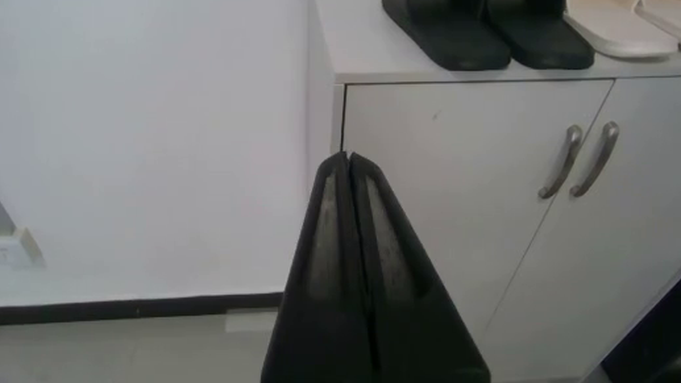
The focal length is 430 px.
<question>Please identify which of point 488,291 and point 551,375 is nearest the camera.</question>
<answer>Point 488,291.</answer>
<question>Which of these is closer to the viewer: point 177,146 or point 237,373?</question>
<answer>Point 177,146.</answer>
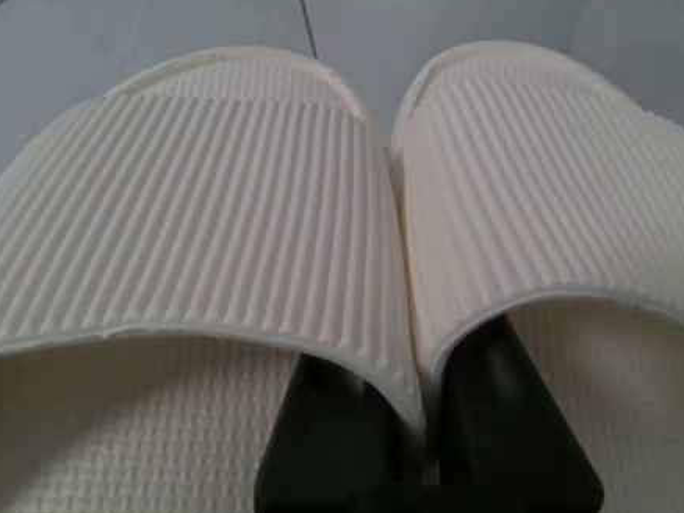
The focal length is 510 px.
<question>Please identify which of point 227,74 and point 664,104 is nearest the camera.</question>
<answer>Point 227,74.</answer>
<question>Which of these is closer to the viewer: point 221,68 or point 379,99?</question>
<answer>Point 221,68.</answer>
